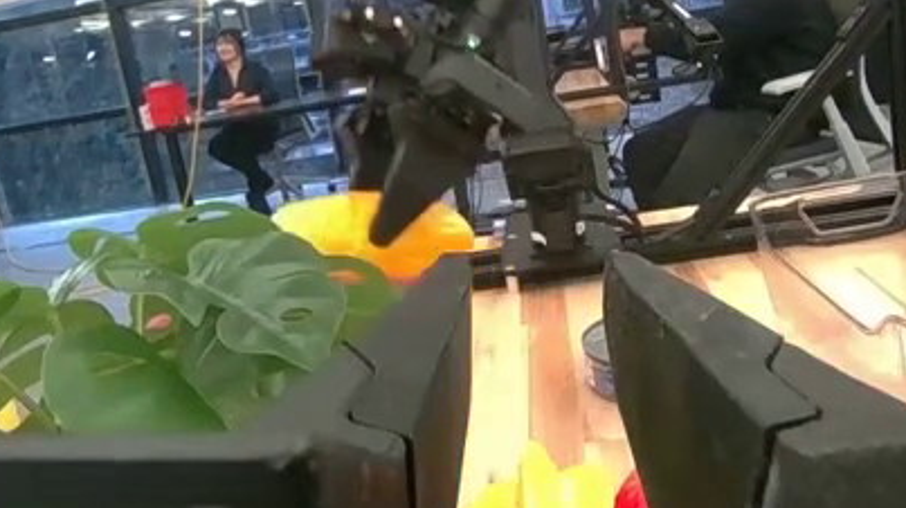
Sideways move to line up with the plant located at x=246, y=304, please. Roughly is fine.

Best guess: 8 cm left.

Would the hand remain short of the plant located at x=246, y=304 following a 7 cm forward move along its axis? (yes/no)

Yes.

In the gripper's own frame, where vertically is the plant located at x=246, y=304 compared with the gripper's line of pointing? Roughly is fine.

Go 6 cm down.

